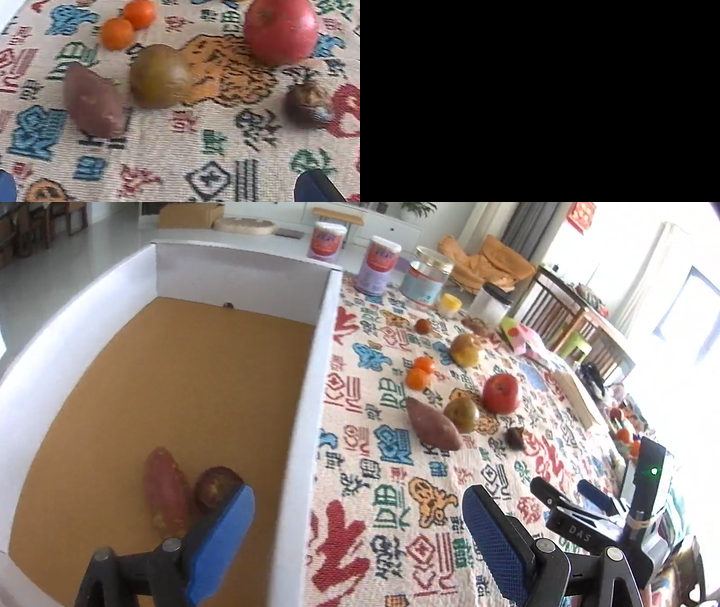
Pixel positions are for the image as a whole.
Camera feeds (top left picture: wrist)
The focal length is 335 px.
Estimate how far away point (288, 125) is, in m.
0.24
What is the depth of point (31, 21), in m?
0.37
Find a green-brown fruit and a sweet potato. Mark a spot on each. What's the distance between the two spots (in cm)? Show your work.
Green-brown fruit: pixel (162, 77), depth ≈ 23.7 cm
Sweet potato: pixel (94, 101), depth ≈ 22.4 cm
Gap in the image plane ≈ 4.9 cm
Depth gap = 23.7 - 22.4 = 1.3 cm
Distance = sqrt(gap in the image plane^2 + depth gap^2) = sqrt(4.9^2 + 1.3^2) = 5.1 cm
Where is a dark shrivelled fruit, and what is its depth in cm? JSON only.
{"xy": [308, 103], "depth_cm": 22.6}
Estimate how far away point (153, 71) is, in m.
0.24
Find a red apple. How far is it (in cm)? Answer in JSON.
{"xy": [281, 27], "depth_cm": 25.0}
